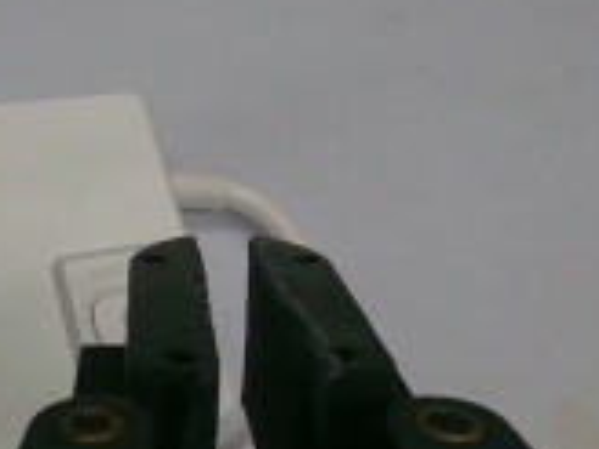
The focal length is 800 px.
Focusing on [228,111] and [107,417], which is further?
[228,111]

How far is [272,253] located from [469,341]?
0.450ft

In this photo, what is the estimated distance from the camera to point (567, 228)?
0.26 metres

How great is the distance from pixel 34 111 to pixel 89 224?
0.03 metres

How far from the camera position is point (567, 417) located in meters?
0.23

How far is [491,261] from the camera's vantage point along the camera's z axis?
24.6 cm

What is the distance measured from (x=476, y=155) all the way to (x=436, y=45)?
0.133 feet

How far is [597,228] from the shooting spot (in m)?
0.27

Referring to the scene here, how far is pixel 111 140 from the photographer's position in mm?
191

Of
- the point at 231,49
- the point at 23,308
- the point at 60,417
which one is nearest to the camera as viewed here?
the point at 60,417

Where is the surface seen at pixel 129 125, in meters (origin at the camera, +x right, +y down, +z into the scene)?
(-0.042, -0.024, 0.195)

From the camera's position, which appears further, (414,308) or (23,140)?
(414,308)

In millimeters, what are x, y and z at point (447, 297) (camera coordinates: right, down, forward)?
(41, 21, 234)

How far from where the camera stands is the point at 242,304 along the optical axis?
210 millimetres

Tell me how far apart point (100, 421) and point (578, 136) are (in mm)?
240

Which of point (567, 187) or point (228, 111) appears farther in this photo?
point (567, 187)

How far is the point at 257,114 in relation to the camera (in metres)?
0.24

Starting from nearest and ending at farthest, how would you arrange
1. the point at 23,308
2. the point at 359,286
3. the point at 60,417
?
the point at 60,417 → the point at 23,308 → the point at 359,286

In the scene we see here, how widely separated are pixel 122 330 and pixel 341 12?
0.470 feet

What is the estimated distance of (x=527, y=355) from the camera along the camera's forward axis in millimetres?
236

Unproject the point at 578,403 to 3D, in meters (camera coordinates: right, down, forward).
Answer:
(0.078, 0.051, 0.236)

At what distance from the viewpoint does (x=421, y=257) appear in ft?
0.78

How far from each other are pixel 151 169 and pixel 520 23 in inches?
6.34
